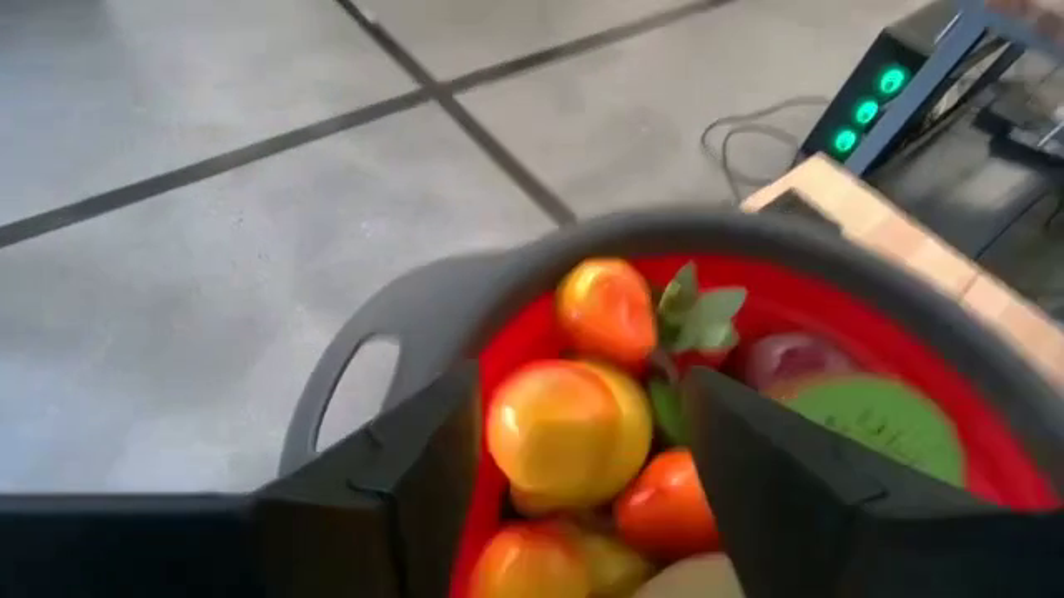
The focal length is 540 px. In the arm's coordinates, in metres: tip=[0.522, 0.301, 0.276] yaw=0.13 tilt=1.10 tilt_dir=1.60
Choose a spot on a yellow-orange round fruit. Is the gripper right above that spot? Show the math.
Yellow-orange round fruit: pixel (529, 563)
Where the gripper would land: (544, 483)
Gap right in the picture ≈ -0.003 m
Gap up in the picture ≈ -0.019 m
Picture right, in the arm's axes = (cos(yaw), sin(yaw)) = (cos(0.13), sin(0.13)) = (0.992, 0.130)
Picture up, in the arm's axes = (-sin(yaw), cos(yaw)) = (-0.130, 0.992)
Move = gap right * picture right + gap up * picture up = -0.003 * (0.992, 0.130) + (-0.019) * (-0.130, 0.992) = (-0.001, -0.019) m
Target = tip + move = (0.522, 0.301) + (-0.001, -0.019) = (0.521, 0.282) m
Distance to move = sqrt((-0.001)^2 + (-0.019)^2) = 0.019 m
Lined up (within 0.02 m)? 0.019 < 0.02, so yes
